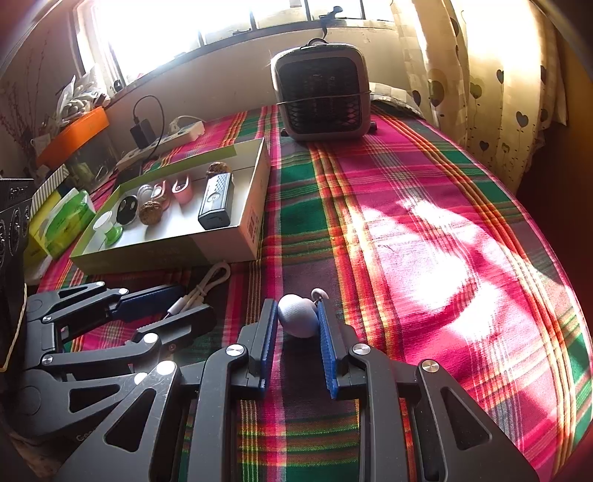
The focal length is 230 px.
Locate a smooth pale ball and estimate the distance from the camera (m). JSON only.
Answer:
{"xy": [298, 320], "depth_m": 0.109}

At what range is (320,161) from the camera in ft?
0.798

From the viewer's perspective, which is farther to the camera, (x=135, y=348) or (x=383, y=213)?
(x=383, y=213)

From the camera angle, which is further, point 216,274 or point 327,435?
point 216,274

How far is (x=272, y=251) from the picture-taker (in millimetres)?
167

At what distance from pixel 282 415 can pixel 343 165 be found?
0.231m

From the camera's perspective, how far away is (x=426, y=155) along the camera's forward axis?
22.7 cm

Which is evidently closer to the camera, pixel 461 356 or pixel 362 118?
pixel 461 356

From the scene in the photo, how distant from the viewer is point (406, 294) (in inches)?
4.98

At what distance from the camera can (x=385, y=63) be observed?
408 mm

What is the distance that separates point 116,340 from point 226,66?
60.9 cm

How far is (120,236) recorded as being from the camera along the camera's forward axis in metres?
0.229

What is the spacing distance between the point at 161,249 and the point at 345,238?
5.55 inches

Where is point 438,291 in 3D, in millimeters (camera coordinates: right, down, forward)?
(90, 27, 121)

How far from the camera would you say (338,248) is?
0.524 feet

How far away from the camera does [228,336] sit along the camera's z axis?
0.427 feet

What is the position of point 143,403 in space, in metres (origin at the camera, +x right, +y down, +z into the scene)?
(-0.047, 0.048, 0.046)

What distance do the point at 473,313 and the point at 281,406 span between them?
0.413ft

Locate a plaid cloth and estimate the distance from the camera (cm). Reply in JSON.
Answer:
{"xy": [371, 207], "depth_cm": 18.1}
